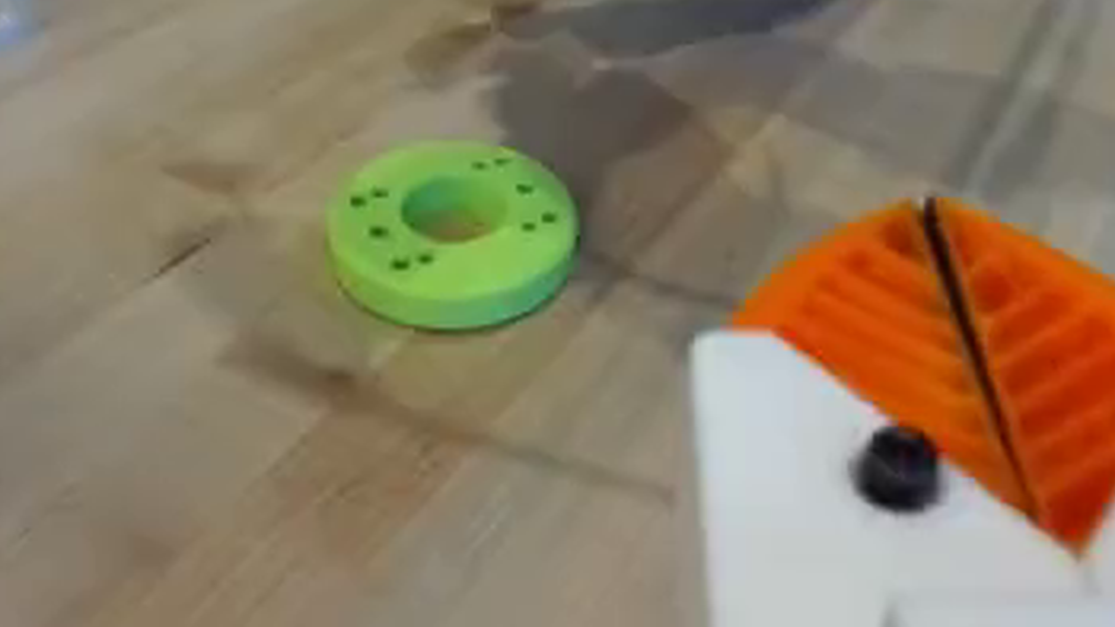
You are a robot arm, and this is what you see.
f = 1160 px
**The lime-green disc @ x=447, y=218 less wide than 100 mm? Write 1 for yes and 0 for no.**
1

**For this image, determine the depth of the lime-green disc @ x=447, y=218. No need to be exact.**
approximately 434 mm

